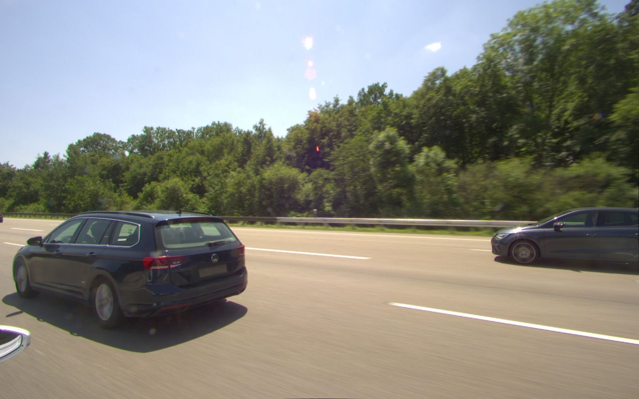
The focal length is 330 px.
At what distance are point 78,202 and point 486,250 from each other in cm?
6129

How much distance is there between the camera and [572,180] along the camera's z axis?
20.1 metres

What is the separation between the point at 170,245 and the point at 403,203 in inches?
938

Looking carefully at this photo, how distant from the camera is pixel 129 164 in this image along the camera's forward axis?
71370mm

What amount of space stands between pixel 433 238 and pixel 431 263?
7688mm

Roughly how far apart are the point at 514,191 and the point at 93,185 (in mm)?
55316

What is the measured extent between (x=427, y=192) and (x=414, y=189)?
1.00 meters

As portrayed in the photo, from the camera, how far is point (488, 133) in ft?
107

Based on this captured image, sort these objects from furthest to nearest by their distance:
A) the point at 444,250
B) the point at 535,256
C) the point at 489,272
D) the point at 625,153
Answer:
the point at 625,153
the point at 444,250
the point at 535,256
the point at 489,272

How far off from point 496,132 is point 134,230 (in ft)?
123

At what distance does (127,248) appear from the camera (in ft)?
14.1

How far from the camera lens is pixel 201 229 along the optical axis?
11.4 ft

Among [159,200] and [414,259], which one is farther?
[159,200]

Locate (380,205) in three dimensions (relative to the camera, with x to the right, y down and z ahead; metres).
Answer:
(4.65, -0.02, 25.10)

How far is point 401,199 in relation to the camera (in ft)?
83.1

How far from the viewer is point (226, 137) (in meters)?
60.5

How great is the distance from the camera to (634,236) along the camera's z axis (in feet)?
24.0

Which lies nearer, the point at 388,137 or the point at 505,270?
the point at 505,270

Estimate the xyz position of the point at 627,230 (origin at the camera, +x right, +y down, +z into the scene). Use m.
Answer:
(7.95, 0.61, 8.43)

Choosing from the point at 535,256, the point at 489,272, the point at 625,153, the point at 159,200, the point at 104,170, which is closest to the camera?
the point at 489,272

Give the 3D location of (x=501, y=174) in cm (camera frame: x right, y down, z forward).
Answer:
(1211, -200, 2177)

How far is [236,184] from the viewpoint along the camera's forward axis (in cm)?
3726

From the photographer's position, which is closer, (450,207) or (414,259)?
(414,259)
